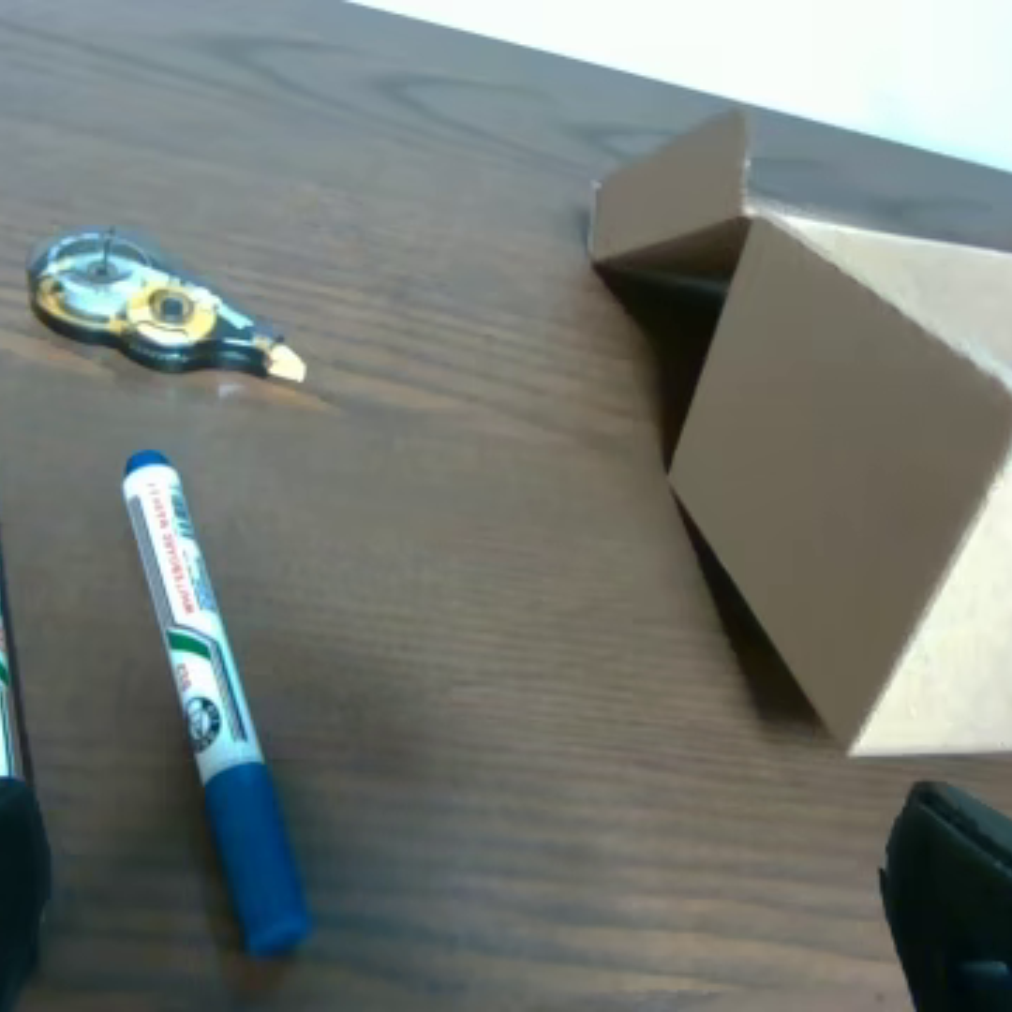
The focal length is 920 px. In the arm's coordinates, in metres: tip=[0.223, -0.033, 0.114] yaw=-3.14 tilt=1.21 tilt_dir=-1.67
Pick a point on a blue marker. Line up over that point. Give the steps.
Blue marker: pixel (212, 698)
Spot straight below the gripper: below the picture
Offset right in the picture ≈ -0.030 m
Offset up in the picture ≈ 0.073 m
Picture right, in the arm's axes = (cos(yaw), sin(yaw)) = (cos(-3.14), sin(-3.14)) = (-1.000, -0.002)
Picture up, in the arm's axes = (-sin(yaw), cos(yaw)) = (0.002, -1.000)
Move = offset right × picture right + offset up × picture up = -0.030 × (-1.000, -0.002) + 0.073 × (0.002, -1.000) = (0.030, -0.073) m
Goal = tip + move = (0.223, -0.033) + (0.030, -0.073) = (0.253, -0.106) m
Length of the move = √(0.030² + (-0.073)²) = 0.079 m
Lined up before the move (within 0.02 m)? 0.079 ≥ 0.02, so no
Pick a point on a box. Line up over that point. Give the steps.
Box: pixel (1010, 479)
Spot straight below the gripper: below the picture
Offset right in the picture ≈ 0.116 m
Offset up in the picture ≈ 0.089 m
Picture right, in the arm's axes = (cos(yaw), sin(yaw)) = (cos(-3.14), sin(-3.14)) = (-1.000, -0.002)
Picture up, in the arm's axes = (-sin(yaw), cos(yaw)) = (0.002, -1.000)
Move = offset right × picture right + offset up × picture up = 0.116 × (-1.000, -0.002) + 0.089 × (0.002, -1.000) = (-0.116, -0.089) m
Goal = tip + move = (0.223, -0.033) + (-0.116, -0.089) = (0.107, -0.122) m
Length of the move = √((-0.116)² + (-0.089)²) = 0.146 m
Lined up before the move (within 0.02 m)? 0.146 ≥ 0.02, so no
